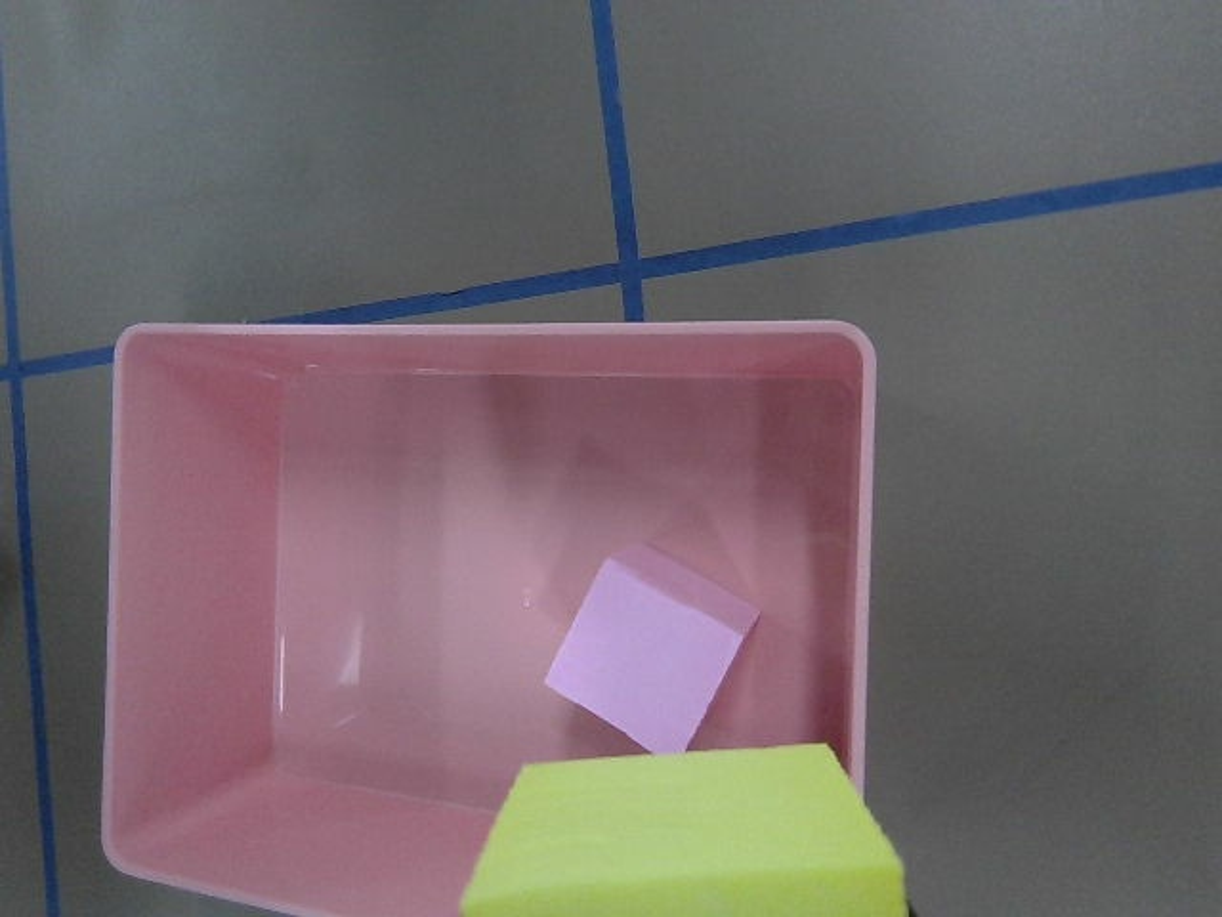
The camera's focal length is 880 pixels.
The purple block is how far from the camera in cm? Roughly is fine.
Answer:
36 centimeters.
How broad is the purple block in cm? Roughly is fine.
Answer:
6 centimeters.
